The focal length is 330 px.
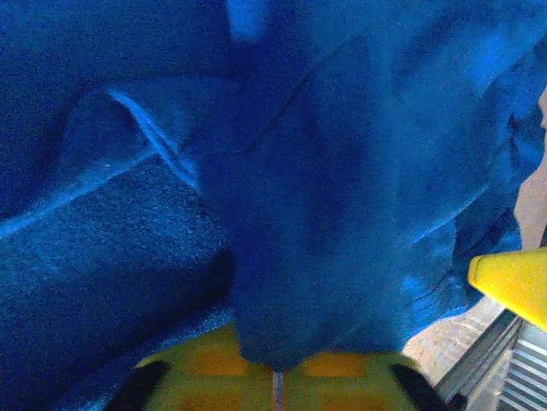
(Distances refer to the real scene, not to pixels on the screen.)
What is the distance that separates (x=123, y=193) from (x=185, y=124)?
0.021m

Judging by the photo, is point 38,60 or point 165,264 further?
point 165,264

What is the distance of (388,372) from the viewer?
6.0 cm

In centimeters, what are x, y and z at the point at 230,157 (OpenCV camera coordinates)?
(-0.9, -1.0, 7.3)

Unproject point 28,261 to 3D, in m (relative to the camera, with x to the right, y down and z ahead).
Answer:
(-0.047, 0.011, 0.064)

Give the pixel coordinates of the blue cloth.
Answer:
(325, 215)

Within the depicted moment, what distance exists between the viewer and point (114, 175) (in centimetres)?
6.9

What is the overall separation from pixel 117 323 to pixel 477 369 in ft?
1.403

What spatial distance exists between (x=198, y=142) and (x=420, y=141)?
0.307 feet

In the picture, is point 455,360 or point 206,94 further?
point 455,360

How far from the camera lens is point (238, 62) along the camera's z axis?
74 mm

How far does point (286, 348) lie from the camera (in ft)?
0.224

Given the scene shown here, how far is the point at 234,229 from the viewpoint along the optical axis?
0.255 ft

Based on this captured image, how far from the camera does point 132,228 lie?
7.5 centimetres

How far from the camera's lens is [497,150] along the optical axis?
0.195 metres

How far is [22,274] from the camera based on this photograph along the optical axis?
0.209 feet

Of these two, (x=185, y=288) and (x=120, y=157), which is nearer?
(x=120, y=157)

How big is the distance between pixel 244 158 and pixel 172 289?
0.040 metres
